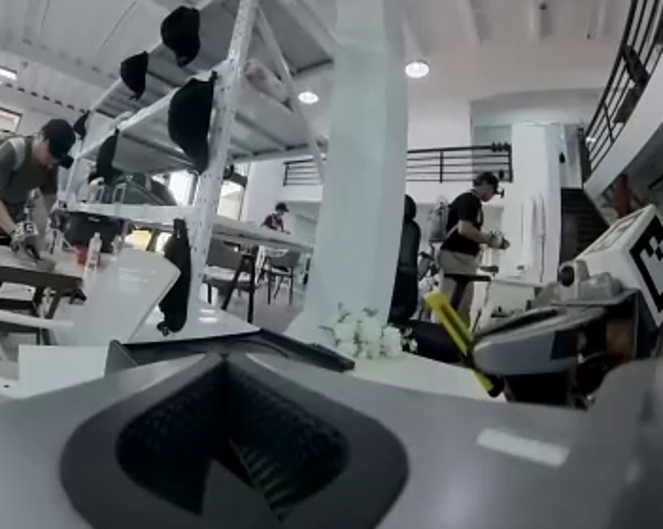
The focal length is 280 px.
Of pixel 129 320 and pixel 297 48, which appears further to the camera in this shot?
pixel 297 48

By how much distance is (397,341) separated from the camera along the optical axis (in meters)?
0.73

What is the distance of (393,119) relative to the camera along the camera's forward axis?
96.1cm

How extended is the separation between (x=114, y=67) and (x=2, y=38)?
59.28 inches

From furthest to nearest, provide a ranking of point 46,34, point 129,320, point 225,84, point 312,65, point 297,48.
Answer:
point 46,34 > point 312,65 > point 297,48 > point 225,84 > point 129,320

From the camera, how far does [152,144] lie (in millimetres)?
1270

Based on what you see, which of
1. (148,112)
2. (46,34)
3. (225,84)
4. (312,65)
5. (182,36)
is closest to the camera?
(225,84)

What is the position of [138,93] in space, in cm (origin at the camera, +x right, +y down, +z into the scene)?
(-83.6, -78.7, 94.2)

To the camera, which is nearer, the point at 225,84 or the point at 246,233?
the point at 225,84

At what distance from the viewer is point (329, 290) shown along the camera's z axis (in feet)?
3.12

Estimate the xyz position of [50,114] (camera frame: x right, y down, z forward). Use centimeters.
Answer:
(-427.8, -232.9, 258.8)

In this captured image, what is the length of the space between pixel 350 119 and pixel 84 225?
2.17m

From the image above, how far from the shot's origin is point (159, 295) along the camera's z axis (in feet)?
1.64

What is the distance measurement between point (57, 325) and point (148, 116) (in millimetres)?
886

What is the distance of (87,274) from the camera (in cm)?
112.3

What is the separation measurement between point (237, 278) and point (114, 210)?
88.8cm

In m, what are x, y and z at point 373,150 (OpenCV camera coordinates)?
(0.148, -0.360, 0.910)

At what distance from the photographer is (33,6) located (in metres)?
0.99

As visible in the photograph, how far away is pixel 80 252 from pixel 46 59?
2957 millimetres

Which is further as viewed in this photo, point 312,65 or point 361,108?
point 312,65

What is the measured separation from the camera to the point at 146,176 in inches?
49.80

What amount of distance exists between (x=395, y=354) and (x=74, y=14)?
3633mm

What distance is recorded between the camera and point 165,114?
0.87m
